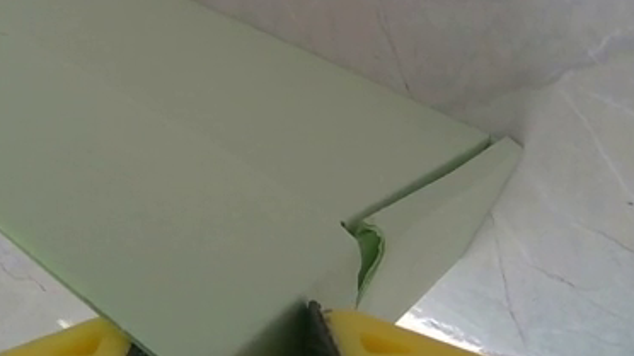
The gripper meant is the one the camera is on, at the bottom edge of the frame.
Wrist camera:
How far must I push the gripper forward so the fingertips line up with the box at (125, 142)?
That'd be 3.3 centimetres.
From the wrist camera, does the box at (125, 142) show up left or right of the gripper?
I'm going with left.
